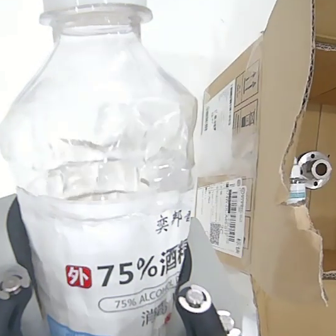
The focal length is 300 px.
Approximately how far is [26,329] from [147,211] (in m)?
0.052

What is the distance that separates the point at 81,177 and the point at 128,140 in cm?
1.6

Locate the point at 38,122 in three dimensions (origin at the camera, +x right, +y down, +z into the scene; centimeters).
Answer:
(-3.4, -1.3, 7.9)

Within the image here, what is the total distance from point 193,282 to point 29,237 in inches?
2.28

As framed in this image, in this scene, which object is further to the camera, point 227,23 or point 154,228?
point 227,23

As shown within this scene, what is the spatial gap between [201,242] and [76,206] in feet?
0.202

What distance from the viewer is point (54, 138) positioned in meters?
0.078

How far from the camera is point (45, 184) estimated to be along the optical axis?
0.261 feet

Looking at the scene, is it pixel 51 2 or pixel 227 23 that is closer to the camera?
pixel 51 2

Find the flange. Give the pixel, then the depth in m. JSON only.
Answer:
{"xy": [312, 166], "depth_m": 0.418}

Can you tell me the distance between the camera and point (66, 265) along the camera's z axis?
84 millimetres

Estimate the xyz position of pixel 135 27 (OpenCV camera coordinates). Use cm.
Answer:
(-1.0, -4.1, 9.5)

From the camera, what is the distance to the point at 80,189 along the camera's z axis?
0.078m

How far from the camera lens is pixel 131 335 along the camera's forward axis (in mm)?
94

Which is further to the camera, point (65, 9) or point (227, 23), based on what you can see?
point (227, 23)

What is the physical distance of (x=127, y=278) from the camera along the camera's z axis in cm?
8.7

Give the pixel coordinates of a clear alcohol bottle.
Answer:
(98, 142)

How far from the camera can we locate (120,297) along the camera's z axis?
8.8 centimetres

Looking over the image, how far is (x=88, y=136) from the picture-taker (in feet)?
0.258
